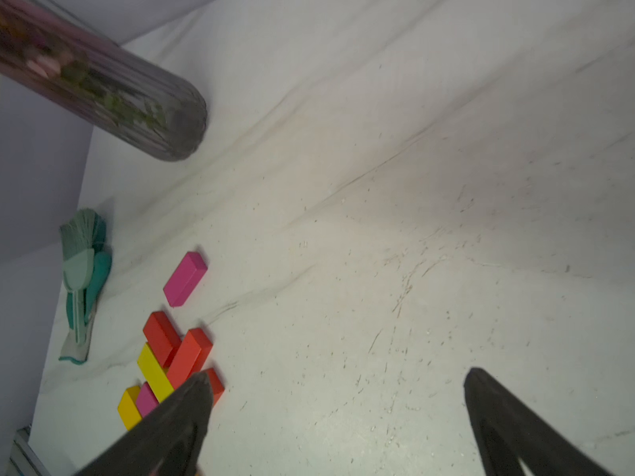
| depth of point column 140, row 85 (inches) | 12.3 |
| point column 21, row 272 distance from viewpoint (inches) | 20.7 |
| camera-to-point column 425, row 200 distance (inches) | 8.2 |
